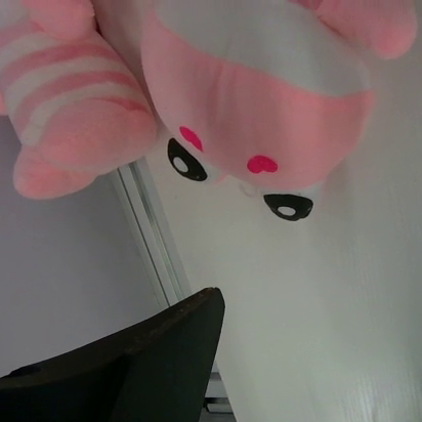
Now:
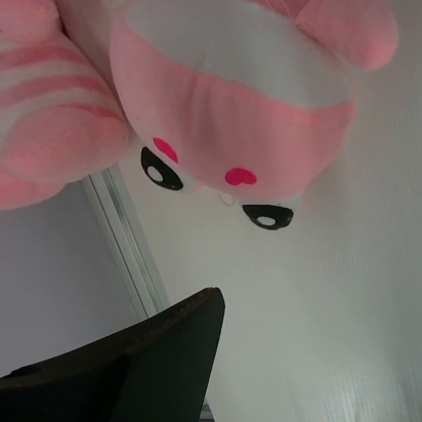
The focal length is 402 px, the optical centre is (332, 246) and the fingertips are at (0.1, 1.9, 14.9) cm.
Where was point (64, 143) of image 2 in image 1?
[95, 134]
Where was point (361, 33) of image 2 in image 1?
[380, 21]
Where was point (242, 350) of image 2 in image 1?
[262, 345]
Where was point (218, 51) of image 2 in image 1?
[243, 41]
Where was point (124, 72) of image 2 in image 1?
[154, 65]
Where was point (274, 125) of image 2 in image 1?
[295, 112]
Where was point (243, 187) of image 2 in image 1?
[264, 176]
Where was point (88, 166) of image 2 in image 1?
[118, 157]
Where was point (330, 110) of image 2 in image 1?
[350, 98]
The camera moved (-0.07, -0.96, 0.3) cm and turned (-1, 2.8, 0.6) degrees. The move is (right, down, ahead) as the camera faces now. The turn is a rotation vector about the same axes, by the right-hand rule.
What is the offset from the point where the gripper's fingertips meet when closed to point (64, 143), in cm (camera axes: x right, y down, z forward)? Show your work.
In image 1: (95, 134)
Lens distortion: small
Corrected for the turn = (95, 134) rotated by (1, -2.8, -0.6) degrees = (65, 125)
Parallax in y = 125 − 143 = -18 px
Pixels from centre = 125 − 246 = -121 px
Depth = (focal length × move down − pixels from centre × move ahead) ÷ parallax = (402 × (-0.96) − (-121) × 0.3) ÷ (-18) = (-385.92 − (-36.3)) ÷ (-18) = -349.62 ÷ (-18) = 19.4 cm
Right of the camera ≈ -13.2 cm
Down from the camera ≈ -5.0 cm
From the fingertips = (right, down, depth) − fingertips = (-13.2, -5.0, 19.4) − (0.1, 1.9, 14.9) = (-13.3, -6.9, 4.5) cm
Between the fingers? no
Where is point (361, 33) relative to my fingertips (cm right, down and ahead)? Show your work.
In image 1: (380, 21)
Lens distortion: small
Corrected for the turn = (380, 21) rotated by (1, -2.8, -0.6) degrees = (358, 12)
Parallax in y = 12 − 33 = -21 px
Pixels from centre = 12 − 246 = -234 px
Depth = (focal length × move down − pixels from centre × move ahead) ÷ parallax = (402 × (-0.96) − (-234) × 0.3) ÷ (-21) = (-385.92 − (-70.2)) ÷ (-21) = -315.72 ÷ (-21) = 15.0 cm
Right of the camera = (x − centre x) × depth ÷ focal length = (361 − 332) × 15.0 ÷ 402 = 1.1 cm
Down from the camera = (y − centre y) × depth ÷ focal length = (33 − 246) × 15.0 ÷ 402 = -7.9 cm
From the fingertips = (right, down, depth) − fingertips = (1.1, -7.9, 15.0) − (0.1, 1.9, 14.9) = (1.0, -9.8, 0.1) cm
Between the fingers? no
